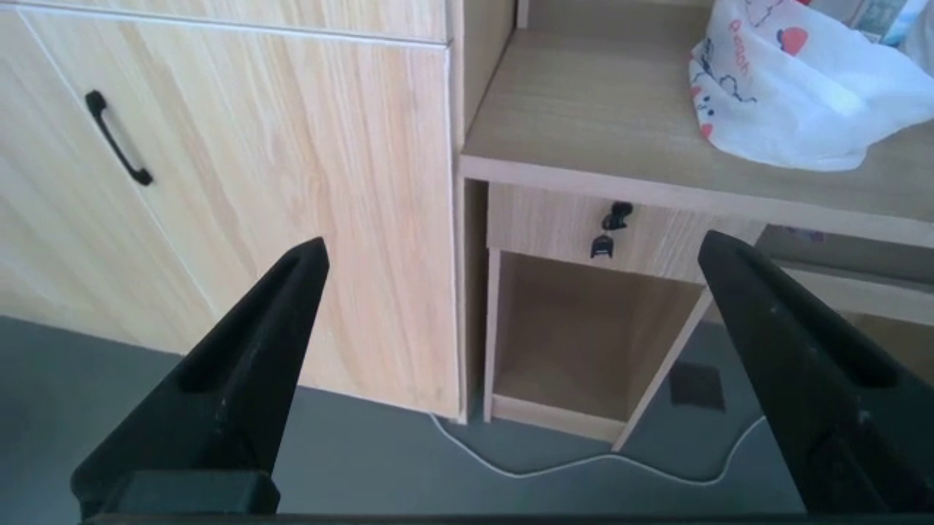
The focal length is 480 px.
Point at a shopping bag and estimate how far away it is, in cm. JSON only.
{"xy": [817, 80], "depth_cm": 41.5}
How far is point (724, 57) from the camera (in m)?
0.497
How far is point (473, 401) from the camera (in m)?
0.995
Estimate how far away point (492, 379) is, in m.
0.861
